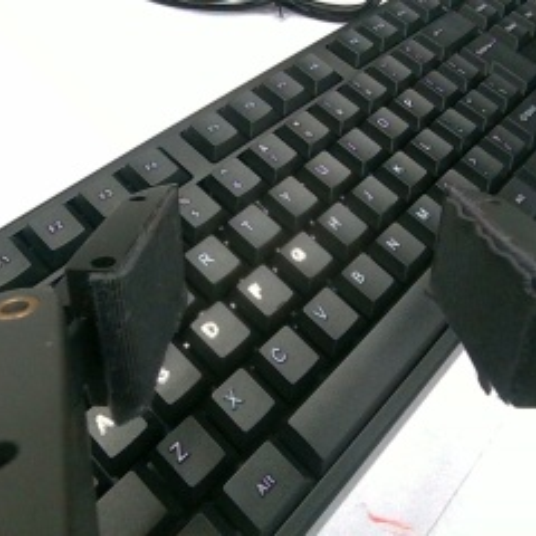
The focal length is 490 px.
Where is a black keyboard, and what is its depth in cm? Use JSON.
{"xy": [483, 94], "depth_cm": 21.4}
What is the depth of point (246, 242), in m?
0.157
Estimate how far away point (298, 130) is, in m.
0.184
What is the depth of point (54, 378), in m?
0.062
